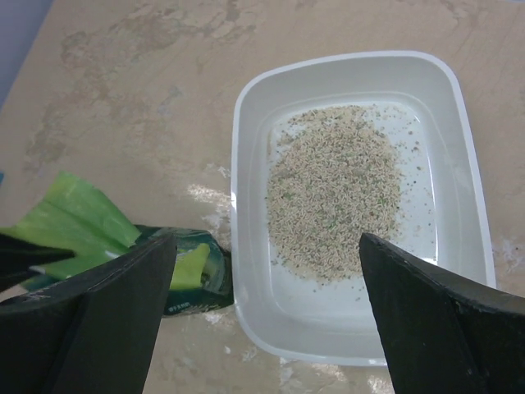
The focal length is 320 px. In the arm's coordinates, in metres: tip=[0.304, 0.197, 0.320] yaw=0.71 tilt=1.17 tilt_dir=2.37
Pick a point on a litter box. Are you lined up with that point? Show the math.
Litter box: at (298, 319)
Going straight down, the gripper lands at: (317, 276)
Offset right in the picture ≈ -0.026 m
Offset up in the picture ≈ -0.055 m
Picture right, in the arm's axes = (cos(yaw), sin(yaw)) = (cos(0.71), sin(0.71)) = (0.758, 0.652)
Picture up, in the arm's axes = (-sin(yaw), cos(yaw)) = (-0.652, 0.758)
Move = offset right × picture right + offset up × picture up = -0.026 × (0.758, 0.652) + (-0.055) × (-0.652, 0.758) = (0.016, -0.059) m
Goal = tip + move = (0.304, 0.197) + (0.016, -0.059) = (0.320, 0.138) m
Distance to move = √(0.016² + (-0.059)²) = 0.061 m
Lined up (within 0.02 m)? 0.061 ≥ 0.02, so no
